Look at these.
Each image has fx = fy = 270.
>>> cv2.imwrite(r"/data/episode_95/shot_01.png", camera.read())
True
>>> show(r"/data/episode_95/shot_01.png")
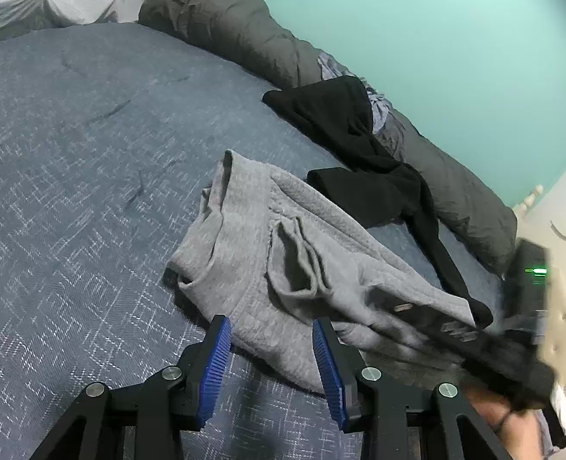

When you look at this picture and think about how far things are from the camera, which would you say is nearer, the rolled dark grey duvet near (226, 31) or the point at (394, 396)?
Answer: the point at (394, 396)
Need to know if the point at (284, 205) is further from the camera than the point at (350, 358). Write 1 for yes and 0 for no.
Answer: 1
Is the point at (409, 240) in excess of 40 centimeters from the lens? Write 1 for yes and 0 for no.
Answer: 1
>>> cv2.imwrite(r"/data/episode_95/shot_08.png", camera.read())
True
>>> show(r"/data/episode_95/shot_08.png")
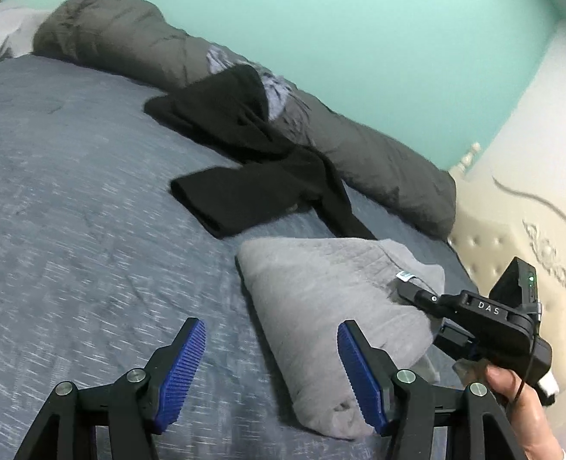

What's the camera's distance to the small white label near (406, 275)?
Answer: approx. 25 centimeters
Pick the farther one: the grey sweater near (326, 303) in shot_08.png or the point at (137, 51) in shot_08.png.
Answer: the point at (137, 51) in shot_08.png
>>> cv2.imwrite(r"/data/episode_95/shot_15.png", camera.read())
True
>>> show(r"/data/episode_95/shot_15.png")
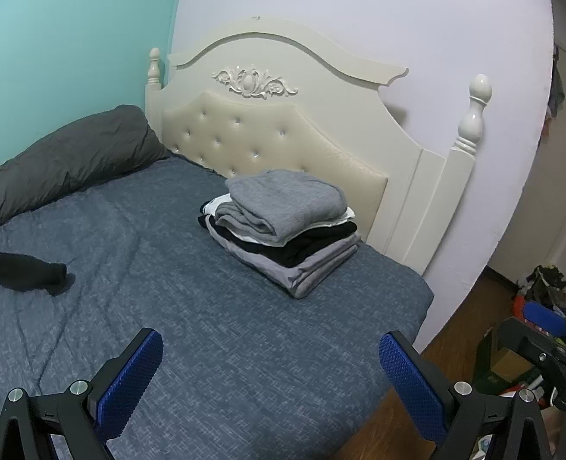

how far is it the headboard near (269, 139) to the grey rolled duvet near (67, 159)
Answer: approx. 78 centimeters
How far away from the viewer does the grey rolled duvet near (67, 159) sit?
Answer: approx. 75 centimeters
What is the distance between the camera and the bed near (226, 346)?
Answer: approx. 45 centimeters
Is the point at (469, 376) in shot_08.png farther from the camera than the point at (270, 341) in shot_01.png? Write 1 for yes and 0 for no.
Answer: 1
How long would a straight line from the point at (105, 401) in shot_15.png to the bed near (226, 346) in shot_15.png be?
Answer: approx. 43 centimeters
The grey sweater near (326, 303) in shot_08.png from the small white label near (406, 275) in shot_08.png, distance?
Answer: approx. 9 centimeters
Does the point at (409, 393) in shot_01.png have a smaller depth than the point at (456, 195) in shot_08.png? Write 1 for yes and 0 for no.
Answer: 1
